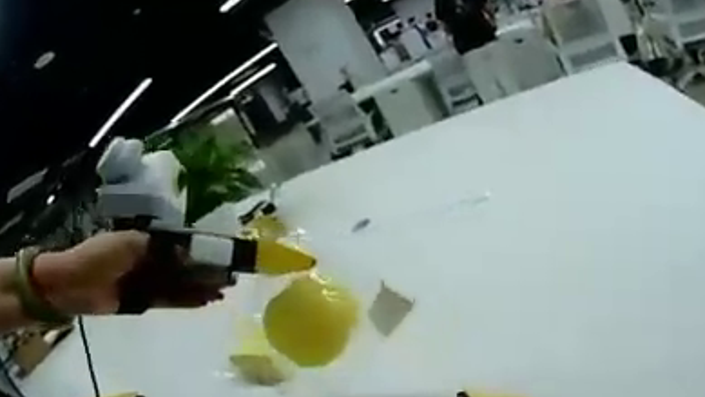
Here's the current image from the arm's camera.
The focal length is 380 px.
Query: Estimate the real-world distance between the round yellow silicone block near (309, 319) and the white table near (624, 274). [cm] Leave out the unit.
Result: 30.6
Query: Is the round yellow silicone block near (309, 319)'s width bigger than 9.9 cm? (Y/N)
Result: N.
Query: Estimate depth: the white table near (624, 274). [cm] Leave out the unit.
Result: 26.7
